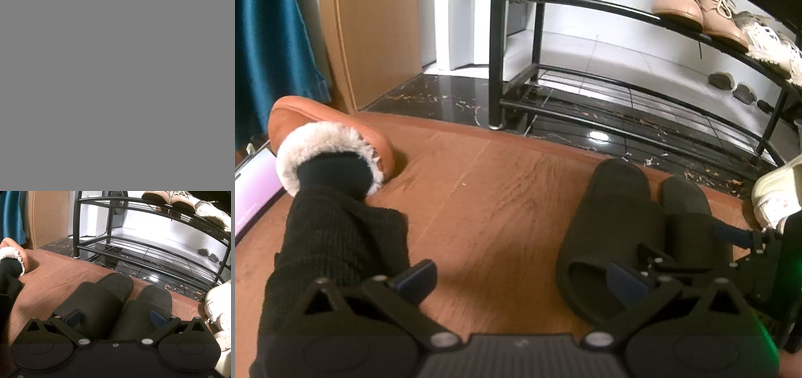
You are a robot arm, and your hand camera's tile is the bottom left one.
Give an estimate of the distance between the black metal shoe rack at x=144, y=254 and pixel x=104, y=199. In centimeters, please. Roughly 37.9cm.
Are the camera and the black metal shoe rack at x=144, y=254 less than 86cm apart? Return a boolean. True
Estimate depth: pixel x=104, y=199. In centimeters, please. Roughly 26.7cm.
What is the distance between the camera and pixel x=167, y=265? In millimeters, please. Roughly 507mm.
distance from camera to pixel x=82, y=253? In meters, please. Roughly 0.476m.
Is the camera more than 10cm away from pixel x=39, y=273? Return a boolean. True
